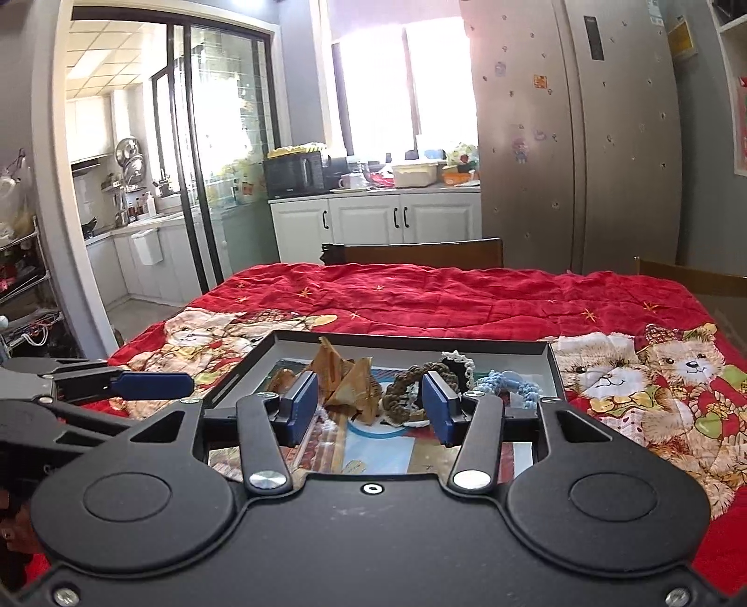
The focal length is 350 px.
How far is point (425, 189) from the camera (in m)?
1.774
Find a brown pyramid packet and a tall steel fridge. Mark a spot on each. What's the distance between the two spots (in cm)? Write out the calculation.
Brown pyramid packet: at (359, 391), depth ≈ 30.0 cm
Tall steel fridge: at (577, 89), depth ≈ 99.6 cm
Offset across the image ≈ 118.8 cm
Depth offset = 99.6 − 30.0 = 69.6 cm
Total distance = √(offset across the image² + depth offset²) = √(118.8² + 69.6²) = 137.7 cm
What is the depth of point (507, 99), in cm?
113.0
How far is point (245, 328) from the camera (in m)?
0.517
